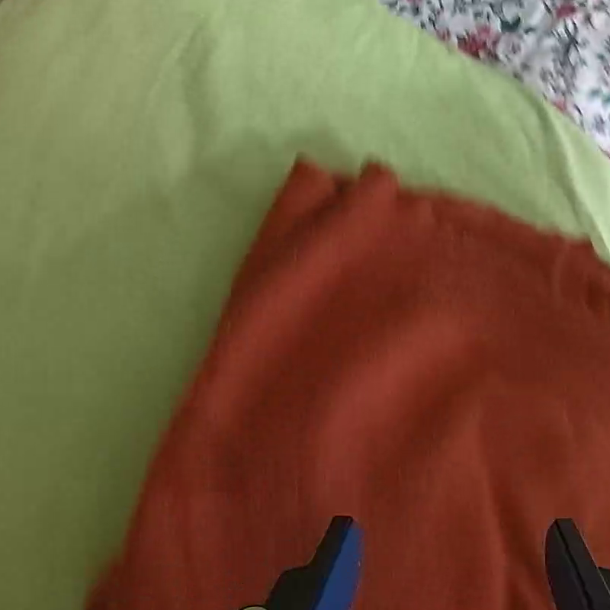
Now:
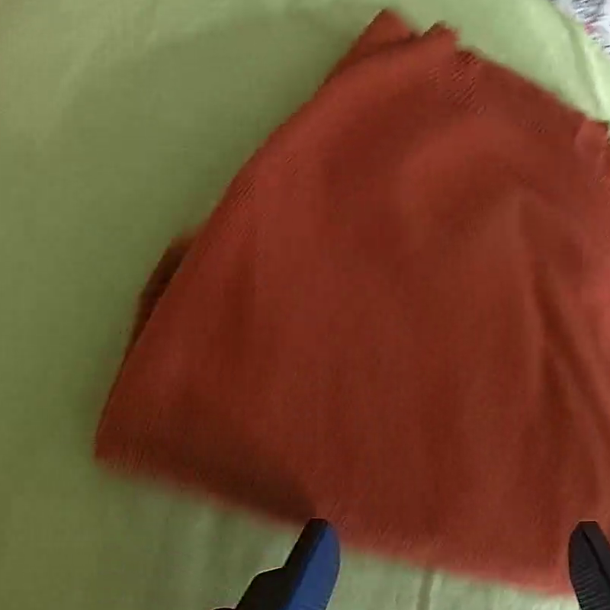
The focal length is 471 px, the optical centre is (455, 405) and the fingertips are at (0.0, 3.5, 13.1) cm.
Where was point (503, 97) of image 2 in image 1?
[460, 247]
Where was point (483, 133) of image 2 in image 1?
[438, 308]
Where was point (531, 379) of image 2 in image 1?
out of view
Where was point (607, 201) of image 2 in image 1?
[589, 345]
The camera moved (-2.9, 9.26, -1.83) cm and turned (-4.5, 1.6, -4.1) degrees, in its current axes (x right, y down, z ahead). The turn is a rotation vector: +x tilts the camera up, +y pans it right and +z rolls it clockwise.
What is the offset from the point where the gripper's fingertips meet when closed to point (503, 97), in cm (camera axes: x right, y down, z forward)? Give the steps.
In image 1: (460, 247)
Lens distortion: too large to triangulate
Estimated depth ≈ 25.7 cm
Right of the camera ≈ 3.2 cm
Down from the camera ≈ -19.9 cm
Offset = (right, down, depth) - fingertips = (3.2, -19.9, 25.7) - (0.0, 3.5, 13.1) = (3.2, -23.4, 12.6) cm
Is that point where the fingertips would close? no
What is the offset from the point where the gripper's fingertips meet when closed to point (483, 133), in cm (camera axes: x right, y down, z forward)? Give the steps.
In image 1: (438, 308)
Lens distortion: too large to triangulate
Estimated depth ≈ 22.7 cm
Right of the camera ≈ 1.6 cm
Down from the camera ≈ -14.9 cm
Offset = (right, down, depth) - fingertips = (1.6, -14.9, 22.7) - (0.0, 3.5, 13.1) = (1.6, -18.4, 9.6) cm
Is that point where the fingertips would close? no
